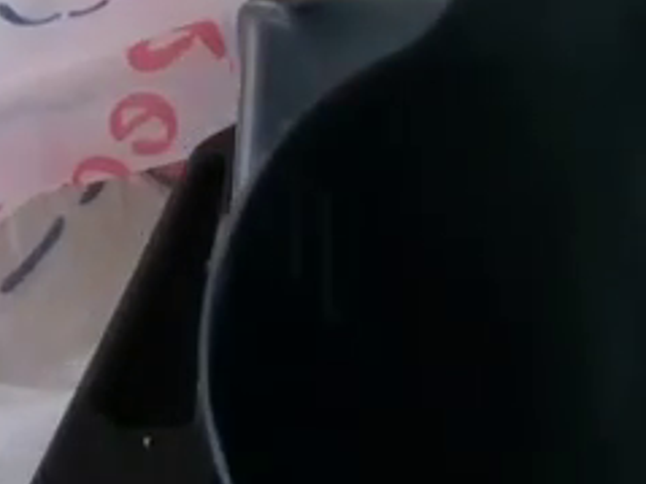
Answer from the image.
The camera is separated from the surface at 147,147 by 0.148 meters.
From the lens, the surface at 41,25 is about 0.135 meters away.
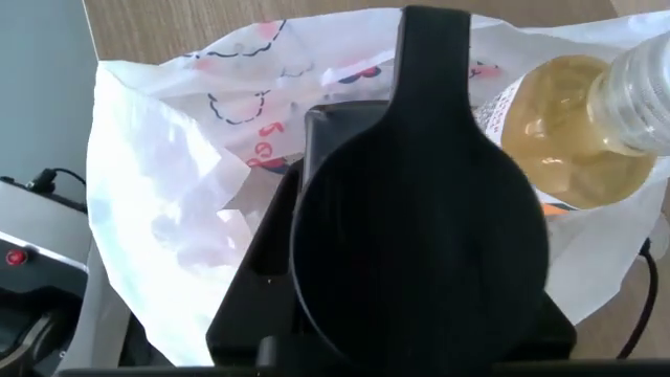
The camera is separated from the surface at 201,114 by 0.198 meters.
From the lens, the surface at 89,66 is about 0.832 meters away.
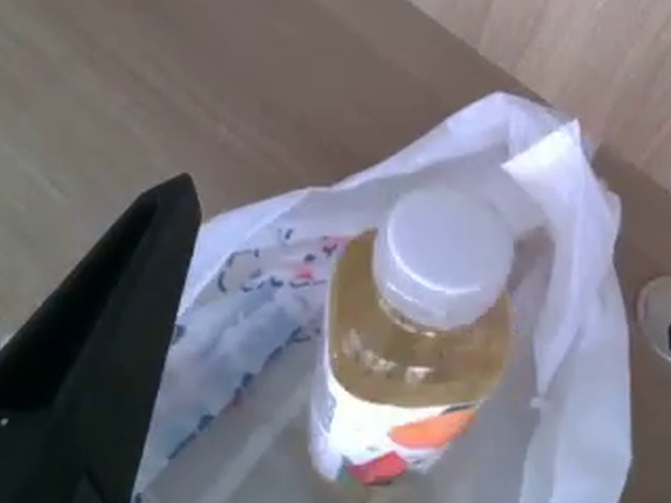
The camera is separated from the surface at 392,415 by 0.228 meters.
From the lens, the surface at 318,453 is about 0.315 meters away.
